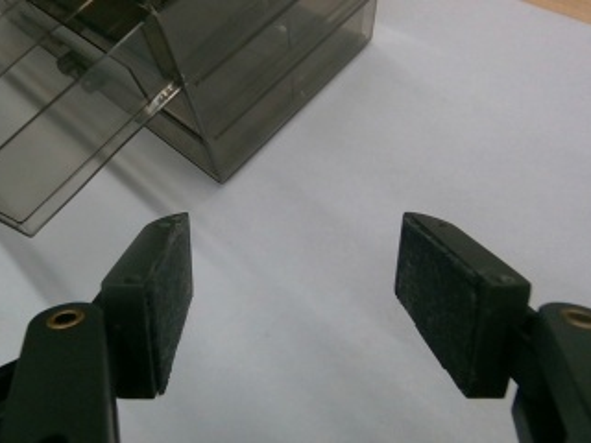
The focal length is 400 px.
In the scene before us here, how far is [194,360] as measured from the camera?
173 millimetres

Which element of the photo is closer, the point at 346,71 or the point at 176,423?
the point at 176,423

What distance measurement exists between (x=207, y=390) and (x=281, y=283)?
2.21 inches

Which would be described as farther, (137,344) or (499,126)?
(499,126)

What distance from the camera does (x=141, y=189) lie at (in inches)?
8.46

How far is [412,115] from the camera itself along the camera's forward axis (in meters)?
0.225

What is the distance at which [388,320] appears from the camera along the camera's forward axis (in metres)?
0.177

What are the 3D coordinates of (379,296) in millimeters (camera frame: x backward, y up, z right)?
(-182, -33, 37)

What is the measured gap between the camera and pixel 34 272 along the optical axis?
0.197m

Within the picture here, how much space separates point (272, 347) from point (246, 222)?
63 millimetres

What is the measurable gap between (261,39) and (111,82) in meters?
0.068

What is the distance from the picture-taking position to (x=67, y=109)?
12.1 centimetres

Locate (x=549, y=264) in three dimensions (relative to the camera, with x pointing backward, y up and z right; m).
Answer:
(-0.184, -0.019, 0.110)

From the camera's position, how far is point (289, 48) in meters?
0.188

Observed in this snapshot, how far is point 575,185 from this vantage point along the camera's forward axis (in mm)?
201

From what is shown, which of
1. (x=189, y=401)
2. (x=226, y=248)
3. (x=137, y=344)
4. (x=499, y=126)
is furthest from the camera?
(x=499, y=126)

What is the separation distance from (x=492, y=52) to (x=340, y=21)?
9.7cm
